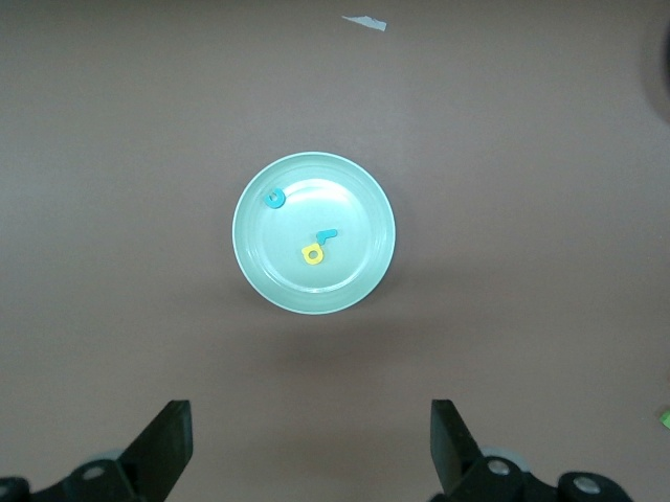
What does the green plate at 355,272 measure across?

about 198 mm

Guess how far the green plate at 355,272 is from the lens.

about 515 mm

